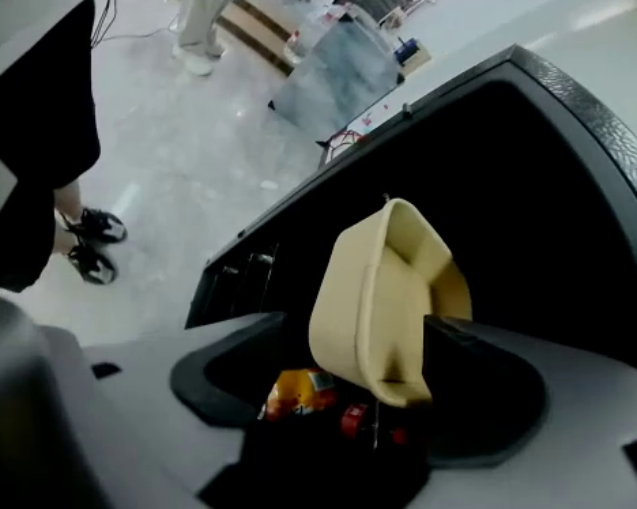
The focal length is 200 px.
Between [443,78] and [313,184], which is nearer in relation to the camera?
[313,184]

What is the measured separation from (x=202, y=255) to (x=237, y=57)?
4.810 ft

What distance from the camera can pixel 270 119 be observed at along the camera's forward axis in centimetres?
121.7

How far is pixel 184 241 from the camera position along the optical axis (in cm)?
83.2

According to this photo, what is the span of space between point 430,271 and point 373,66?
1.253 metres

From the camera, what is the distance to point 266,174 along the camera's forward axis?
1135 millimetres

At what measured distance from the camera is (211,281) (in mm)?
773

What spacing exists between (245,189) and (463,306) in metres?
1.096

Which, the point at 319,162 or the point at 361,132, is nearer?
the point at 361,132

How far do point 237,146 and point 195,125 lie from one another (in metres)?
0.257

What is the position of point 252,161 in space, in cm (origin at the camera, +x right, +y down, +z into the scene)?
(-39.3, -52.0, 109.6)

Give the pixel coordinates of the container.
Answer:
(376,287)

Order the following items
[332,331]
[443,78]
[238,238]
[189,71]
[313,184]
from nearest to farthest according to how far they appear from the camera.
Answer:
[332,331] → [313,184] → [238,238] → [443,78] → [189,71]

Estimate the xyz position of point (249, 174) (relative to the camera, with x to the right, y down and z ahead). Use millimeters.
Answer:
(-391, -427, 1073)

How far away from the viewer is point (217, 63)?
100.1 centimetres

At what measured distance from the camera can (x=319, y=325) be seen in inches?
4.01

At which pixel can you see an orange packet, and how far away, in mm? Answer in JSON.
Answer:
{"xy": [294, 393], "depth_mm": 254}

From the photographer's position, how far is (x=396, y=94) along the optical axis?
938 millimetres

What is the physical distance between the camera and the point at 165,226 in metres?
0.791
